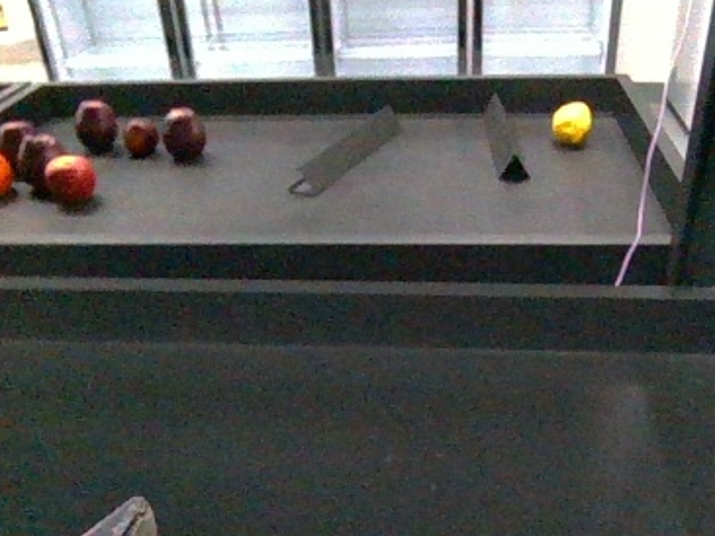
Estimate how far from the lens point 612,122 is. roughly 151.1 cm
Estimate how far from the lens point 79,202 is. roughly 125.8 cm
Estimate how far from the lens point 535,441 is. roughly 71.6 cm
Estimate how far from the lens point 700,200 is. roughly 80.9 cm
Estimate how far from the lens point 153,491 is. roughly 68.4 cm
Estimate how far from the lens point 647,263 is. roughly 89.6 cm
